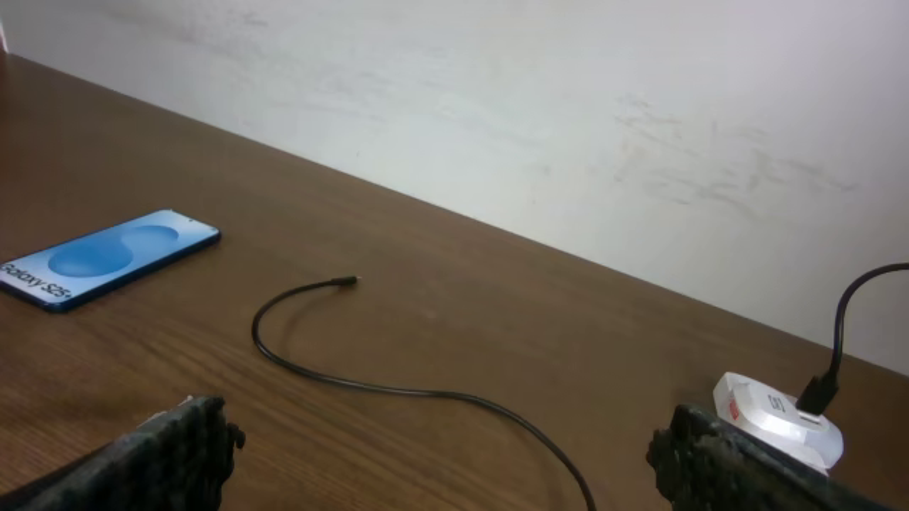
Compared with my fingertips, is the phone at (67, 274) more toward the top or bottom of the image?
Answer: top
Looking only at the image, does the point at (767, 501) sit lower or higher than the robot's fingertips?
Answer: lower
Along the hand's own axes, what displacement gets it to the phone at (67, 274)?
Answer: left by 11.8 inches, down by 3.6 inches, forward by 9.5 inches
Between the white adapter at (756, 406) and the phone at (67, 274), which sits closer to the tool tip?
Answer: the white adapter
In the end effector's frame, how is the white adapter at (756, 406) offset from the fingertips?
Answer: right by 8.6 inches, down by 6.5 inches, forward by 7.2 inches
